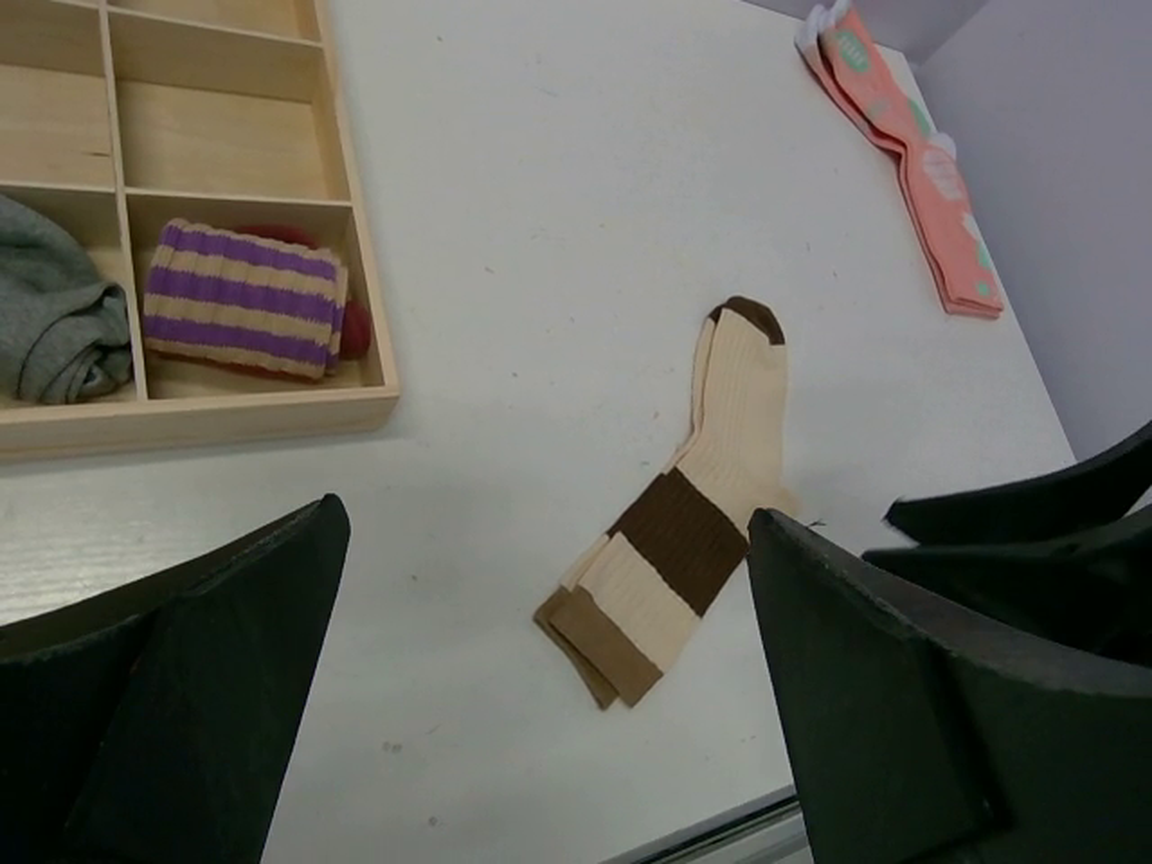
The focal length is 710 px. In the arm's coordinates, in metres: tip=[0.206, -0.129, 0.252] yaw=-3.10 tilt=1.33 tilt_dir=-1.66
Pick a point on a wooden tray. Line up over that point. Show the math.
Wooden tray: at (150, 112)
Where the gripper would land: (340, 646)
Offset right in the image: about -0.146 m
Offset up in the image: about 0.281 m
Image right, in the arm's axes = (cos(yaw), sin(yaw)) = (cos(-3.10), sin(-3.10)) = (-0.999, -0.042)
Image up, in the arm's axes = (-sin(yaw), cos(yaw)) = (0.042, -0.999)
Move = offset right * image right + offset up * image up = -0.146 * (-0.999, -0.042) + 0.281 * (0.042, -0.999) = (0.158, -0.275) m
Target = tip + move = (0.206, -0.129) + (0.158, -0.275) = (0.364, -0.404) m
Length of the move = sqrt(0.158^2 + (-0.275)^2) = 0.317 m
Lined up before the move (within 0.02 m)? 0.317 >= 0.02, so no
